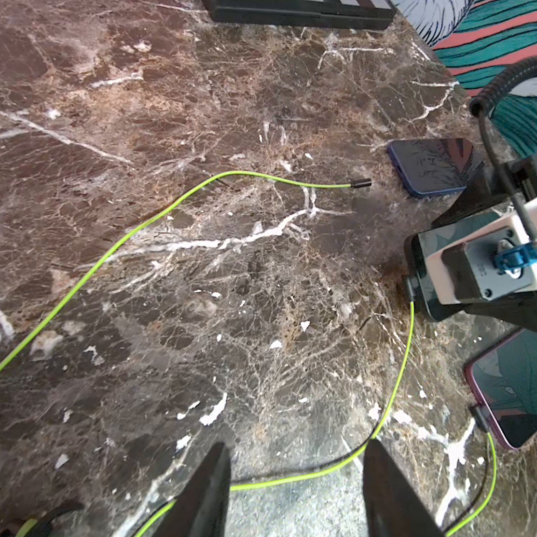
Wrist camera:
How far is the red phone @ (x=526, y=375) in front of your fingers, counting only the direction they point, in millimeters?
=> 170 mm
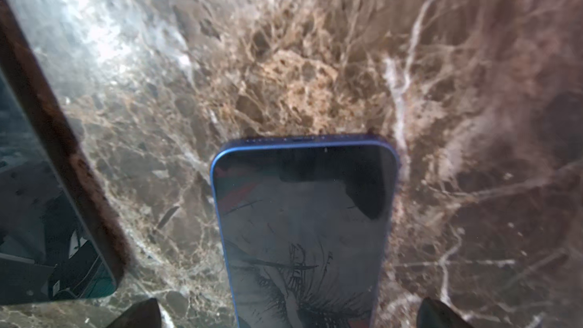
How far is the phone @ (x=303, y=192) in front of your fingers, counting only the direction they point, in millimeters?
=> 30 mm
